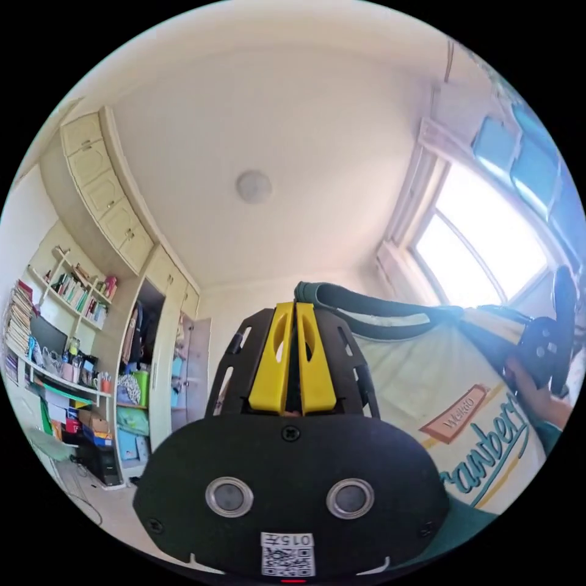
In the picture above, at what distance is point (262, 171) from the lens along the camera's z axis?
1.677 m

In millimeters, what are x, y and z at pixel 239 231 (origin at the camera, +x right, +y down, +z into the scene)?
(-853, -992, 2373)

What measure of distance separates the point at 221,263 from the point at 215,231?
0.699 m

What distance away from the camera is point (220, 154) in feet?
4.490

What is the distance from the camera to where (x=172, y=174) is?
53.50 inches

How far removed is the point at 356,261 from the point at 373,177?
5.773 feet

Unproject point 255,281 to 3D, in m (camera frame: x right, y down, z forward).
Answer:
(-0.833, -0.332, 3.397)

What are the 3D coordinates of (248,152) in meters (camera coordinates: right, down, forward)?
(-0.534, -1.602, 1.436)

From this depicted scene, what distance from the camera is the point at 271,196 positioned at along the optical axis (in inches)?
78.38

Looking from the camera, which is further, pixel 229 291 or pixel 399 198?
pixel 229 291

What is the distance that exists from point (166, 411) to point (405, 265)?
4.190 metres

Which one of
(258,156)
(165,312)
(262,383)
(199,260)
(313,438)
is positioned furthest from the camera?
(199,260)

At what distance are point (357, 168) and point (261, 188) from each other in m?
1.271

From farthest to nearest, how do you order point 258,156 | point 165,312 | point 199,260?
point 199,260
point 165,312
point 258,156

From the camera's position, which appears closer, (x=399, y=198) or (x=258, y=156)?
(x=258, y=156)

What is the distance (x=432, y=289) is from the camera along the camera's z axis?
215.3cm

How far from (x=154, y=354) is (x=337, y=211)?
3.194 m

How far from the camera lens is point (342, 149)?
154.5 centimetres

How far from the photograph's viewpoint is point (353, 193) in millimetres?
2098

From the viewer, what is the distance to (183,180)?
1.486m

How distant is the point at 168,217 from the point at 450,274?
397.0 centimetres

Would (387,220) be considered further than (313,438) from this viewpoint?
Yes

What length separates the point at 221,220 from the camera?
7.014ft
